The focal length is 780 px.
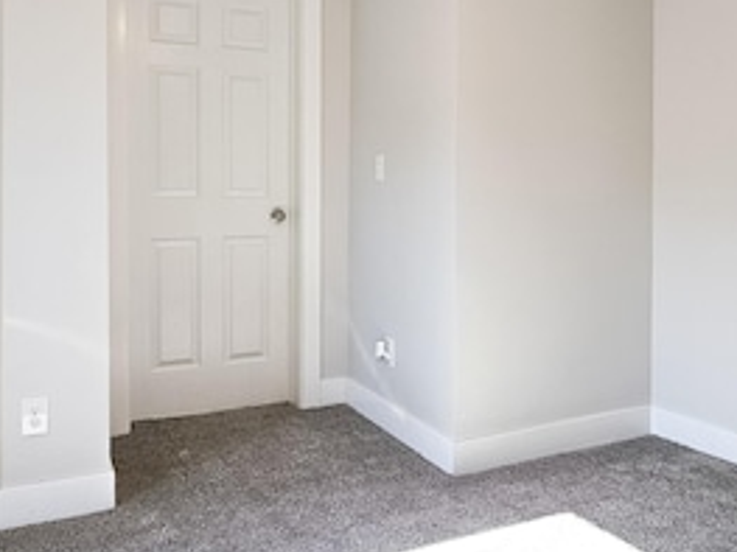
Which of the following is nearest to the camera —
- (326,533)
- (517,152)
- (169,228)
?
(326,533)

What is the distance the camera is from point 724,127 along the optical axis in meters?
3.10

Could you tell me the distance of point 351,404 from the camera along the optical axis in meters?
4.00

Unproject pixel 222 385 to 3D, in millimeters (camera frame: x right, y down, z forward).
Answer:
(-710, 527, 4001)

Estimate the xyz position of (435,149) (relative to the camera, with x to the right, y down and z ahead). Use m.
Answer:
(0.29, -0.53, 3.15)

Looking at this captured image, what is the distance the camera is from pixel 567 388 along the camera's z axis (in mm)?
3342

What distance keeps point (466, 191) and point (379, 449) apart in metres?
1.17

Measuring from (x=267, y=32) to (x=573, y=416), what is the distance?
236 cm

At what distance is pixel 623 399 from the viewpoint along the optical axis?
349 centimetres

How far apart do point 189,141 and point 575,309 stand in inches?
78.2

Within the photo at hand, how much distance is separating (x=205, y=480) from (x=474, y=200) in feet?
4.93

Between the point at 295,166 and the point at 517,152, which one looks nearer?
the point at 517,152

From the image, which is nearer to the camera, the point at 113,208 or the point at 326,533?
the point at 326,533

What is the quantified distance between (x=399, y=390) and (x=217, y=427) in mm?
883

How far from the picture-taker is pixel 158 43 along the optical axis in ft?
12.0

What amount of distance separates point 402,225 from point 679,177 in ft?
4.11

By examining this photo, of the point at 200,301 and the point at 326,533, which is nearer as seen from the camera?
the point at 326,533

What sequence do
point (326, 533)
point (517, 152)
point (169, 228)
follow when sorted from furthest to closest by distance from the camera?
point (169, 228) → point (517, 152) → point (326, 533)

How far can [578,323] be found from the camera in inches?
132

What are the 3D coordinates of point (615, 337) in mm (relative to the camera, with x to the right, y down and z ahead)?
(1116, 265, 3444)

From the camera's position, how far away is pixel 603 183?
3339mm

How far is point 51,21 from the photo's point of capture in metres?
2.63

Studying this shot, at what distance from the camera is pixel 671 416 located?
3471 millimetres
